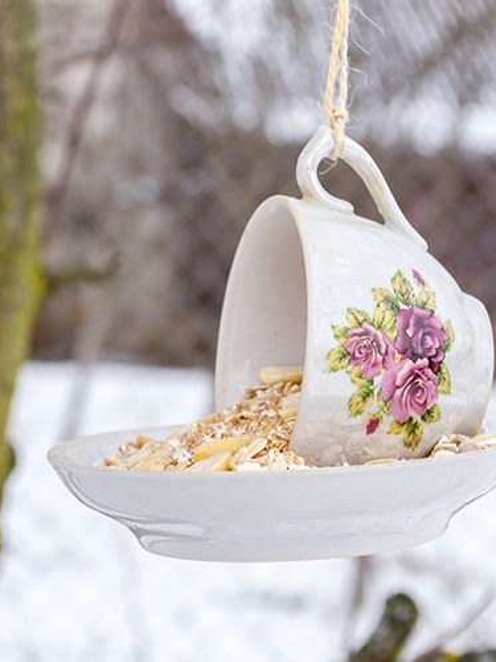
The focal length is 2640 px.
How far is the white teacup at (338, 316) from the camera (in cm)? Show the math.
Endpoints: (326, 124), (324, 465)
Physical size ≈ 9.4 cm
Size in pixels = √((326 − 324)² + (465 − 124)²) = 341 px
Distance from the camera = focal length × physical size ÷ size in pixels = 2640 × 9.4 ÷ 341 = 72.8 cm
